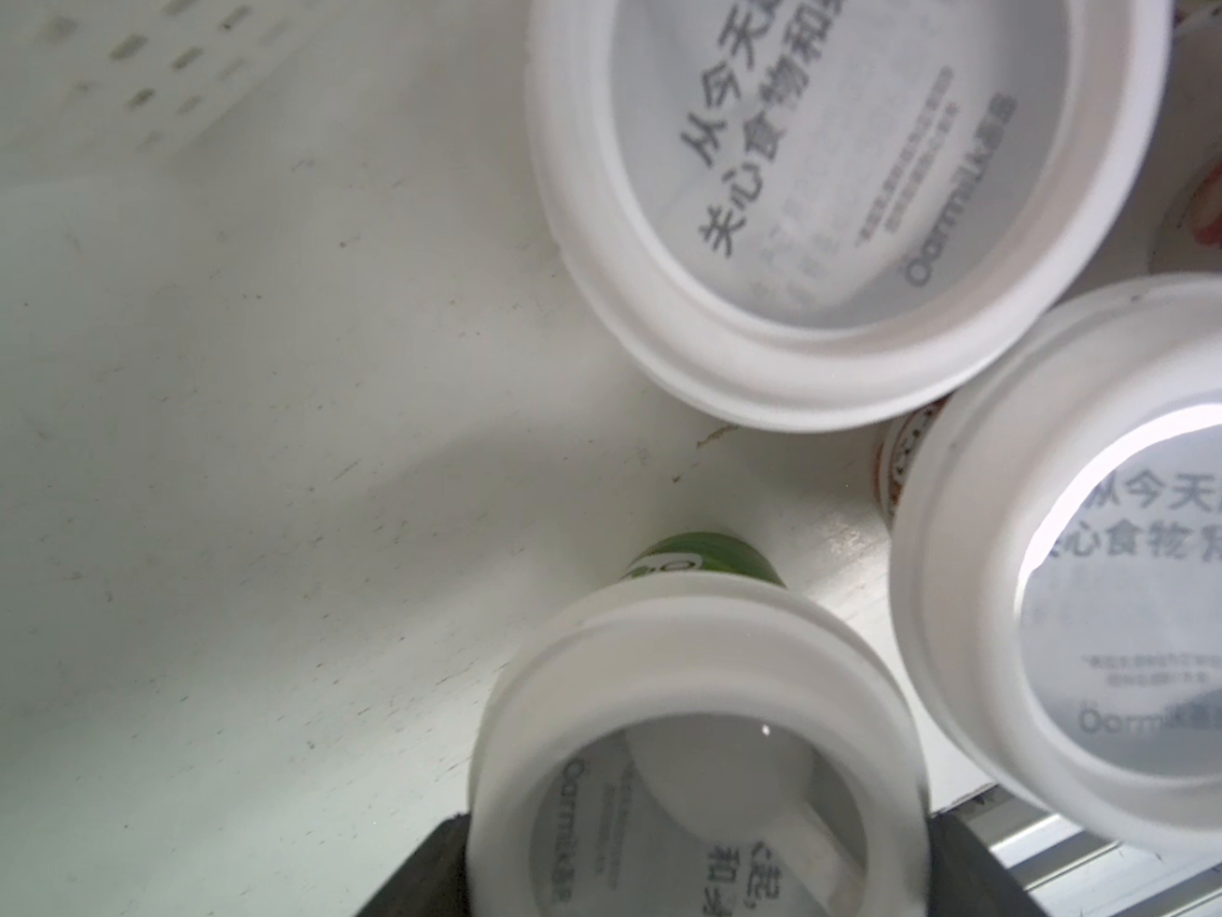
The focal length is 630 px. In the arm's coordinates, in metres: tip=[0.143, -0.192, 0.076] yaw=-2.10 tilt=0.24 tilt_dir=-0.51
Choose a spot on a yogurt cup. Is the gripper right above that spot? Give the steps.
Yogurt cup: at (1203, 541)
Spot straight below the gripper: (706, 635)
Offset right in the image ≈ 0.068 m
Offset up in the image ≈ 0.044 m
Image right, in the arm's axes = (cos(yaw), sin(yaw)) = (cos(-2.10), sin(-2.10)) = (-0.505, -0.863)
Image up, in the arm's axes = (-sin(yaw), cos(yaw)) = (0.863, -0.505)
Move = offset right × image right + offset up × image up = 0.068 × (-0.505, -0.863) + 0.044 × (0.863, -0.505) = (0.004, -0.081) m
New position = tip + move = (0.143, -0.192) + (0.004, -0.081) = (0.147, -0.273) m
Distance to move = √(0.004² + (-0.081)²) = 0.081 m
Lined up (within 0.02 m)? 0.081 ≥ 0.02, so no
